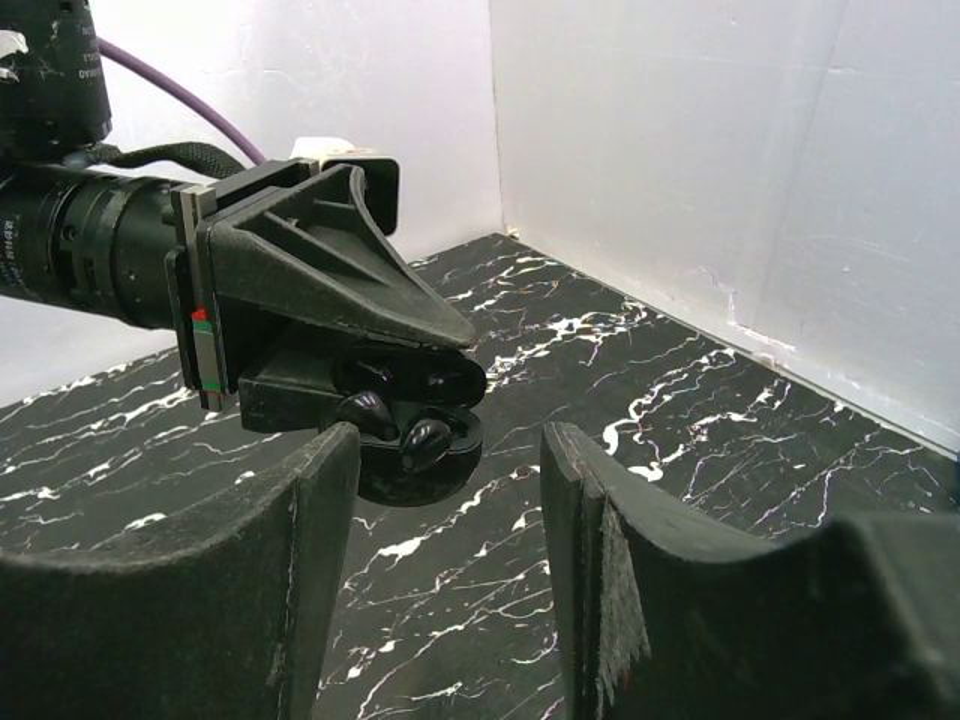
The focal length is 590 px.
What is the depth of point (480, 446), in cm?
17.6
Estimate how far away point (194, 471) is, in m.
0.469
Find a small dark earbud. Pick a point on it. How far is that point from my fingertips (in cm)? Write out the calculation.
Where the fingertips would meet: at (448, 432), depth ≈ 14.9 cm
Small dark earbud: at (365, 411), depth ≈ 17.1 cm
Forward = object depth − fingertip depth = 17.1 − 14.9 = 2.2 cm
Right of the fingertips ≈ -2.6 cm
Down from the fingertips ≈ -0.3 cm
Distance = √(forward² + right² + down²) = √(2.2² + (-2.6)² + (-0.3)²) = 3.4 cm
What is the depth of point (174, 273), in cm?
17.9
